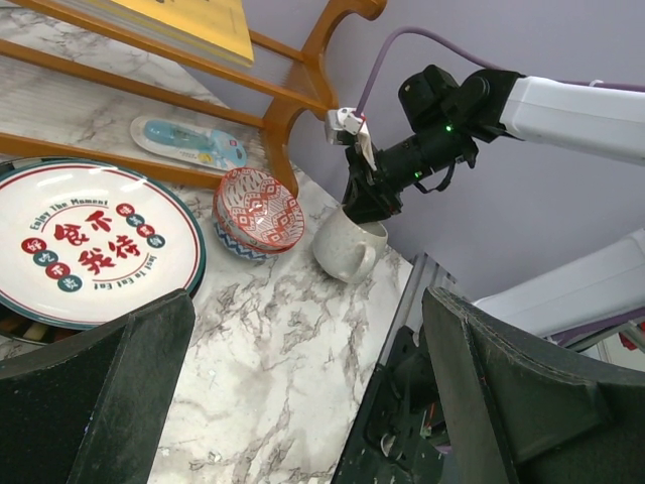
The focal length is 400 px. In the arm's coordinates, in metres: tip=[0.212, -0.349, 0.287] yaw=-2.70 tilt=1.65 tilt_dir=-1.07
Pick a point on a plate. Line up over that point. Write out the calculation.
Plate: pixel (99, 241)
Spot straight below the gripper: (137, 480)
Gap right in the image ≈ -0.106 m
Gap up in the image ≈ 0.188 m
Image right, in the arm's axes = (cos(yaw), sin(yaw)) = (cos(-2.70), sin(-2.70)) = (-0.904, -0.427)
Image up, in the arm's axes = (-sin(yaw), cos(yaw)) = (0.427, -0.904)
Move = gap right × image right + gap up × image up = -0.106 × (-0.904, -0.427) + 0.188 × (0.427, -0.904) = (0.176, -0.125) m
New position = tip + move = (0.212, -0.349) + (0.176, -0.125) = (0.388, -0.474) m
Distance to move = √(0.176² + (-0.125)²) = 0.216 m
Lined up before the move (within 0.02 m)? 0.216 ≥ 0.02, so no
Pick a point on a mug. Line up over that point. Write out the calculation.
Mug: pixel (348, 249)
Spot straight below the gripper: (137, 480)
Gap right in the image ≈ 0.163 m
Gap up in the image ≈ 0.278 m
Image right, in the arm's axes = (cos(yaw), sin(yaw)) = (cos(-2.70), sin(-2.70)) = (-0.904, -0.427)
Image up, in the arm's axes = (-sin(yaw), cos(yaw)) = (0.427, -0.904)
Move = gap right × image right + gap up × image up = 0.163 × (-0.904, -0.427) + 0.278 × (0.427, -0.904) = (-0.029, -0.321) m
New position = tip + move = (0.212, -0.349) + (-0.029, -0.321) = (0.183, -0.670) m
Distance to move = √((-0.029)² + (-0.321)²) = 0.322 m
Lined up before the move (within 0.02 m)? 0.322 ≥ 0.02, so no
